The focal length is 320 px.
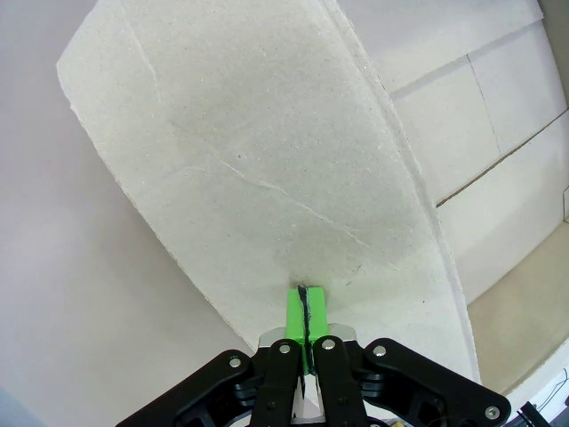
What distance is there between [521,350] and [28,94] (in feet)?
1.420

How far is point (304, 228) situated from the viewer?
127 mm

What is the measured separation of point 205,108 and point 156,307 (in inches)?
6.91

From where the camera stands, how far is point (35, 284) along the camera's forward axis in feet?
0.682

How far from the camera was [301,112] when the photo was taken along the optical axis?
0.347 feet

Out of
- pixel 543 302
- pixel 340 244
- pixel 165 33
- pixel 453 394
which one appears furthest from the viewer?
pixel 543 302

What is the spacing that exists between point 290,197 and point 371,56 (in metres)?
0.131

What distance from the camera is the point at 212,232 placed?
0.135 meters

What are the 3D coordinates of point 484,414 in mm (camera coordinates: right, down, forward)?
(54, 53, 63)

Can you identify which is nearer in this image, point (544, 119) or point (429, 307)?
point (429, 307)

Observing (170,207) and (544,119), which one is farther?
(544,119)

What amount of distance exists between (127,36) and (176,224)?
83mm

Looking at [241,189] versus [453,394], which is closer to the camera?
[453,394]

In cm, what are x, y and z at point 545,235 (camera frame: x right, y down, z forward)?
(28.7, 1.9, 26.7)

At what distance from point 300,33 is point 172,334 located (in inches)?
9.20

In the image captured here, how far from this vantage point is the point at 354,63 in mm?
97

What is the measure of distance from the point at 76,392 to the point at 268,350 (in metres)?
0.291

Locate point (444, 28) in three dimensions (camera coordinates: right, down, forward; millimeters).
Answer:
(119, -139, 187)

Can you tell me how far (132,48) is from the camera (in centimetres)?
10.3

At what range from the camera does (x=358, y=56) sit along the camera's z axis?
97 mm

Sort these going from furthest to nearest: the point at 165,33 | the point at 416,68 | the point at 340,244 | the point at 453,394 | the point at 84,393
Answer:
1. the point at 84,393
2. the point at 416,68
3. the point at 340,244
4. the point at 165,33
5. the point at 453,394

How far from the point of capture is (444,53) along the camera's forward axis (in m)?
0.194

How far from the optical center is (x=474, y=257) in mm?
257
